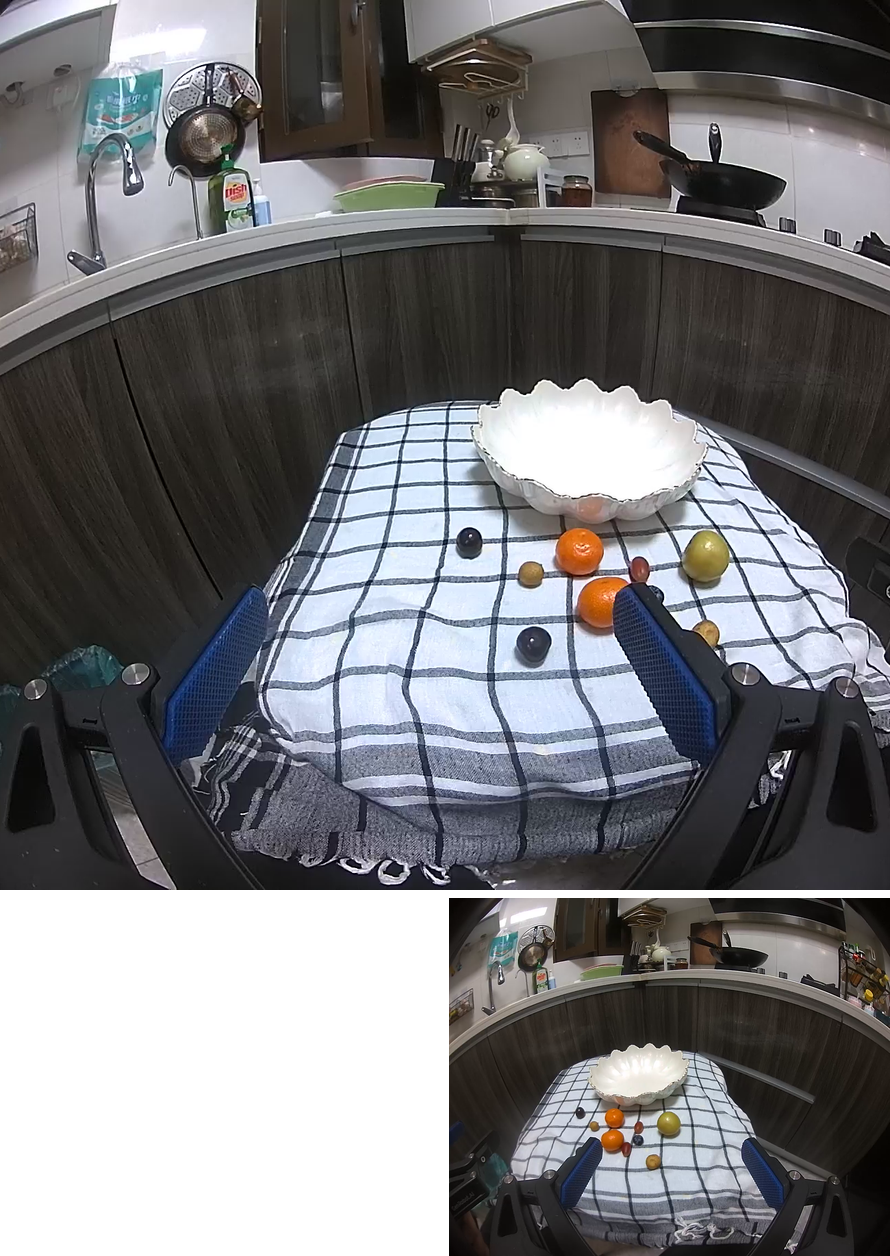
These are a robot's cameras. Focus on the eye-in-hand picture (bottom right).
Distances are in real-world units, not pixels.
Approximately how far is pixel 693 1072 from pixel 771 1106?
0.400 meters

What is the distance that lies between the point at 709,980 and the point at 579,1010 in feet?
1.908

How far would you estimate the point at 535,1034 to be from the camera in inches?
20.48

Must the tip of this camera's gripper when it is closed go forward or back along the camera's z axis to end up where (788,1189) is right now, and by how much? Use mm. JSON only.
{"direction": "back", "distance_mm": 75}

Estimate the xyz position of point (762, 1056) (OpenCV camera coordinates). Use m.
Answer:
(0.353, -0.122, 0.589)

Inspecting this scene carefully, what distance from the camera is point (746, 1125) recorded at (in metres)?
0.340

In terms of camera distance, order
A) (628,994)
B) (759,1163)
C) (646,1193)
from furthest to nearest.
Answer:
1. (628,994)
2. (646,1193)
3. (759,1163)

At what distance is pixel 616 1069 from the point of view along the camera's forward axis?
530 millimetres

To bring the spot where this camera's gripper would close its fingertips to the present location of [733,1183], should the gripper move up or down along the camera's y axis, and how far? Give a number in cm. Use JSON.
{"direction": "down", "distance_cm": 11.3}

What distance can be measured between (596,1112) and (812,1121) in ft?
2.589

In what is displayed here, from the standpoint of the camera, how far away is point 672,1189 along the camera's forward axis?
24.0 cm

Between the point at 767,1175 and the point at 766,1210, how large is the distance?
21.6 cm

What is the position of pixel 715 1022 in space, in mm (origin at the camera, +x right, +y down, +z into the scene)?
(182, -272, 662)

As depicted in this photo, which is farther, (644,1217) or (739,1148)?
(739,1148)

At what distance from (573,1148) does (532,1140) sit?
0.137 metres

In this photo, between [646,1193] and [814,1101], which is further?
[814,1101]

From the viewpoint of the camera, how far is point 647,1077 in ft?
1.702

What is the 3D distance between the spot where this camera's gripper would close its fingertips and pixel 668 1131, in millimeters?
195

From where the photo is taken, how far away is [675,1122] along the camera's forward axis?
32.1cm

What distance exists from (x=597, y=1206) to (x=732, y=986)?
0.745 meters

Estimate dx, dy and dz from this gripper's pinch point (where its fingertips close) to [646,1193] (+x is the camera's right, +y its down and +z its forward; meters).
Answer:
(-0.043, 0.134, 0.104)

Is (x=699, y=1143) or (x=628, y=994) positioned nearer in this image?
(x=699, y=1143)

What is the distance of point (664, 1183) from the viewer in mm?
250

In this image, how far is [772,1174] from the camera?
0.217 feet

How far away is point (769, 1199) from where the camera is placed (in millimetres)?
63

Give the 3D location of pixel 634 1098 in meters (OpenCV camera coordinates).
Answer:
(-0.079, 0.024, 0.357)

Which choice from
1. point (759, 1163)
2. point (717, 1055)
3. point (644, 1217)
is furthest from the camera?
point (717, 1055)
